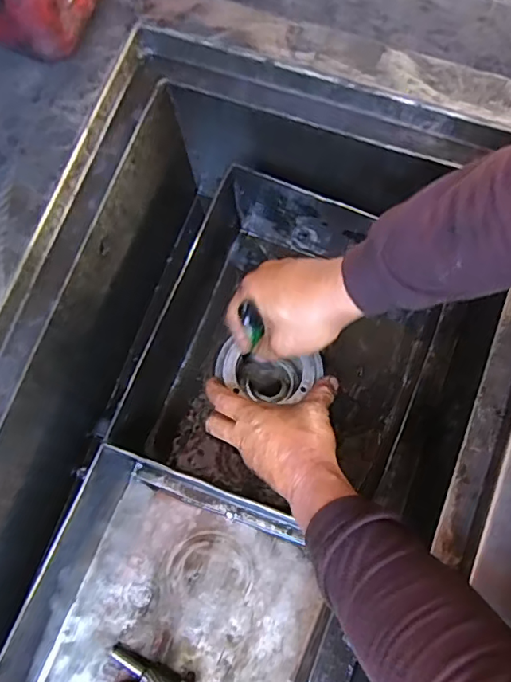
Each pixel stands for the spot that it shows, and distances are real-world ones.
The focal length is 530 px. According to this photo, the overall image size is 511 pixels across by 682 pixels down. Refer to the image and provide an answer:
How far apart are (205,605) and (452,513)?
0.30 meters

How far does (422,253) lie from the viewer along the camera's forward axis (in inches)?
15.31

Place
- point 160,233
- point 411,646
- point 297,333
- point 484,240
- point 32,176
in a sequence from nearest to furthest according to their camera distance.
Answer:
point 411,646 < point 484,240 < point 297,333 < point 32,176 < point 160,233

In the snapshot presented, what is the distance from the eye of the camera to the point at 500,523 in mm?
375

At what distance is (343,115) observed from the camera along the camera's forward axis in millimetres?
548

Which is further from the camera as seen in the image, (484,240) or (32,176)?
(32,176)

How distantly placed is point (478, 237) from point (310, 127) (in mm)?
247

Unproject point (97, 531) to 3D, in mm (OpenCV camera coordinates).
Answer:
(-176, 221, 568)

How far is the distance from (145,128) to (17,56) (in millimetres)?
119

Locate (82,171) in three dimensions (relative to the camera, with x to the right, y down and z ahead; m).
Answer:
(-0.157, -0.144, 0.537)

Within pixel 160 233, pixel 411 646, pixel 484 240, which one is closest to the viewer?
pixel 411 646

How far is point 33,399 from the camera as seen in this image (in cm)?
51.1

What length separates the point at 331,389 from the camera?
1.733 feet

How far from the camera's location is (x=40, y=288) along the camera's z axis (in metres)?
0.51

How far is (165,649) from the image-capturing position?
53.1 cm

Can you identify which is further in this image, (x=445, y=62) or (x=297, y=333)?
(x=445, y=62)

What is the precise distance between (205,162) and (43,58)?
0.19 meters

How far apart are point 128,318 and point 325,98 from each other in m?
0.32

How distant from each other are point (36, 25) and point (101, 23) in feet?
0.27

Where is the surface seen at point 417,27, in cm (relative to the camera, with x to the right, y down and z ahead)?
(15.2, -27.4, 54.1)

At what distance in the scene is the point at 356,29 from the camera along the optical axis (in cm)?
54.1

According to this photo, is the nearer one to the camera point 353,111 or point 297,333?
point 297,333

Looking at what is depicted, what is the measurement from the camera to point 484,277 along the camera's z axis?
373mm
